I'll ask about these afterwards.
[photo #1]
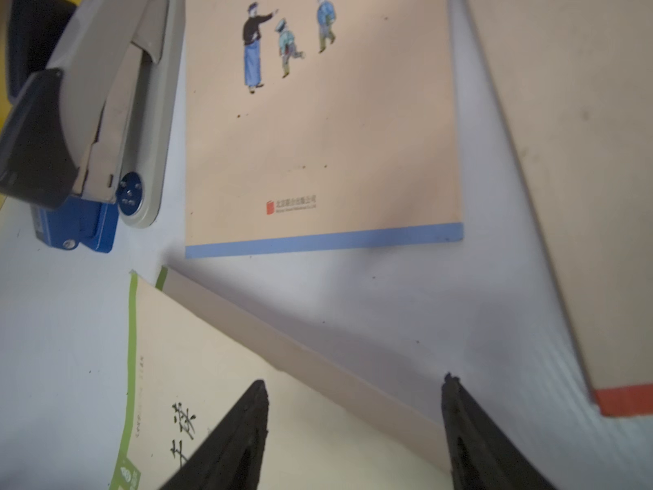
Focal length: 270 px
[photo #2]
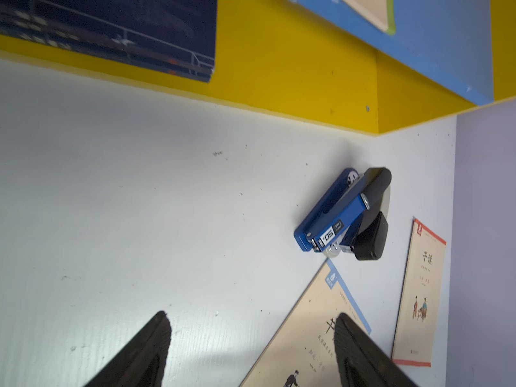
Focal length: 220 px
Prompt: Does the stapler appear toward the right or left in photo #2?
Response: right

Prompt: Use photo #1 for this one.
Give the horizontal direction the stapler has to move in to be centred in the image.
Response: right

